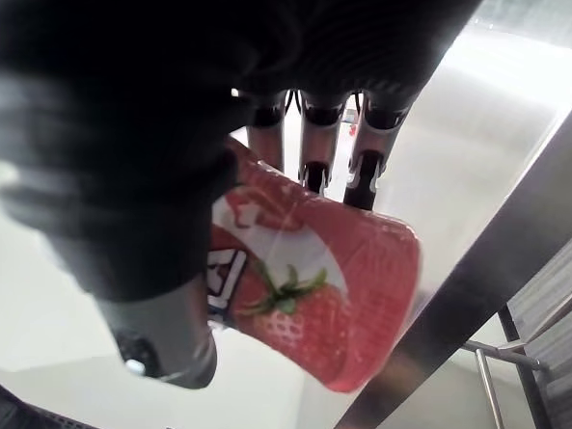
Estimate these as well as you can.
**Question:** Is the spot at pixel (138, 321) at a shallower depth than the spot at pixel (515, 40)?
[a] No
[b] Yes
**Answer:** b

**Question:** depth from camera for the spot at pixel (490, 145)
[a] 469 millimeters
[b] 47 millimeters
[c] 218 millimeters
[d] 102 millimeters
**Answer:** c

**Question:** distance camera the spot at pixel (569, 201)
[a] 169 millimeters
[b] 104 millimeters
**Answer:** a

**Question:** is the spot at pixel (373, 167) behind the spot at pixel (322, 199) depth-wise
[a] No
[b] Yes
**Answer:** b

**Question:** What's the distance from my viewpoint to the spot at pixel (538, 33)?
[a] 426 millimeters
[b] 822 millimeters
[c] 221 millimeters
**Answer:** c

